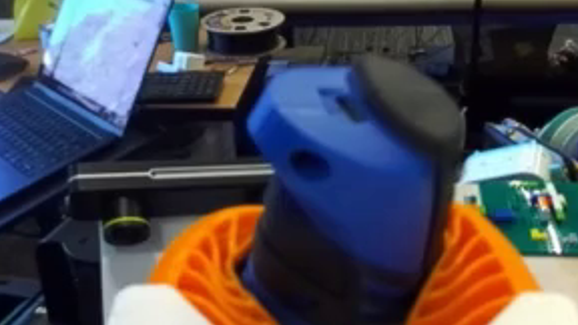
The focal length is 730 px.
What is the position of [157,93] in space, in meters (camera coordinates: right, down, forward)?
(-0.268, -0.142, 1.526)

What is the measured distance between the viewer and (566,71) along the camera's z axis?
2408mm

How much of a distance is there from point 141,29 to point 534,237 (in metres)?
0.631

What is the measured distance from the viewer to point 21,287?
0.442m

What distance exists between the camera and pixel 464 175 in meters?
0.982

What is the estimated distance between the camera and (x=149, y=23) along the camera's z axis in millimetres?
1074

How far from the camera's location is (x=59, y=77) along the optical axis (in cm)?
122.5

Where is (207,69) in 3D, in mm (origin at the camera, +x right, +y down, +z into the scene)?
(-182, -210, 1671)

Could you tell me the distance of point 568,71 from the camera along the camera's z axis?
94.69 inches

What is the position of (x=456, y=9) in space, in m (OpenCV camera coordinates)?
(0.487, -0.446, 2.114)

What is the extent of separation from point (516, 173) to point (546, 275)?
0.793ft

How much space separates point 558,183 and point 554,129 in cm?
27.8

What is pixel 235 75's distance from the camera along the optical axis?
1619mm

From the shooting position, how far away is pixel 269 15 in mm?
1809

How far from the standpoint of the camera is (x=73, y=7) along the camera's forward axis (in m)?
1.201
